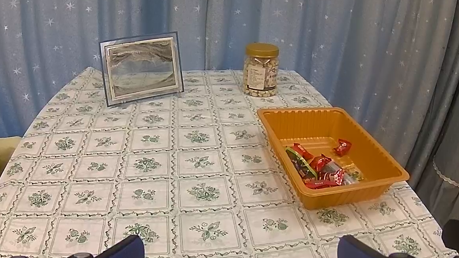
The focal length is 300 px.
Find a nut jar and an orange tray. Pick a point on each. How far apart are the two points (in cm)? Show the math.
Nut jar: at (260, 59), depth ≈ 77.4 cm
Orange tray: at (318, 129), depth ≈ 65.9 cm
Difference in the image plane ≈ 24.1 cm
Depth difference = 77.4 − 65.9 = 11.5 cm
Straight-line distance = √(difference in the image plane² + depth difference²) = √(24.1² + 11.5²) = 26.7 cm
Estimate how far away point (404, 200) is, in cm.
50.4
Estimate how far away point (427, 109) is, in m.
1.288
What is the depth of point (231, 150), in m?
0.603
